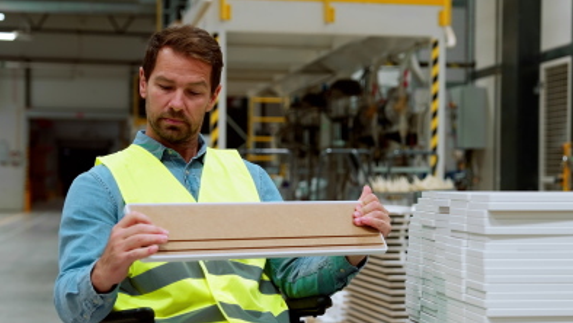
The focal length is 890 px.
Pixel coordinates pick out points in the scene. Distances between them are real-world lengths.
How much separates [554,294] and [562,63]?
946 centimetres

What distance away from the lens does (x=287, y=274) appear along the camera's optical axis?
2.60 metres

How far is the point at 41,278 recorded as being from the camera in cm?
1005

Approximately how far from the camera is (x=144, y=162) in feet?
8.33

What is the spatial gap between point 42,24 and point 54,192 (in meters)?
14.4

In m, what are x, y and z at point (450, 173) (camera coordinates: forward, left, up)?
(12.67, -2.35, -0.18)

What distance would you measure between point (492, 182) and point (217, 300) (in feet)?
36.6

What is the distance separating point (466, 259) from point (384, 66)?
793 cm

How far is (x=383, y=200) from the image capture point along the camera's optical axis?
6856 mm

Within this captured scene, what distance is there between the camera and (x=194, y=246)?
6.74ft

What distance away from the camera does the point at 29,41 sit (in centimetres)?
2471

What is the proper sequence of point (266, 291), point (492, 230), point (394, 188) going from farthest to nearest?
point (394, 188), point (266, 291), point (492, 230)

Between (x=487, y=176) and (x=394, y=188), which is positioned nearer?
(x=394, y=188)

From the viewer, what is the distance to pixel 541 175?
1175 centimetres

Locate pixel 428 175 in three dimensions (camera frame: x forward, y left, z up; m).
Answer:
(8.36, -1.35, -0.13)

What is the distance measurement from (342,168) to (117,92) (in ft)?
50.9

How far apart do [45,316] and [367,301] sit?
389 centimetres

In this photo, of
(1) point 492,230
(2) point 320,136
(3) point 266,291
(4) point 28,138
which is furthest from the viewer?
(4) point 28,138

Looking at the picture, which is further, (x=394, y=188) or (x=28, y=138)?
(x=28, y=138)

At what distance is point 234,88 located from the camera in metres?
14.2

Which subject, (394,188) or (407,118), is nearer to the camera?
(394,188)

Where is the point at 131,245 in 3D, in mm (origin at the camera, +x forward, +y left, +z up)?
(1980, 341, -185)

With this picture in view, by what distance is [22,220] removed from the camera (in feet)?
67.2
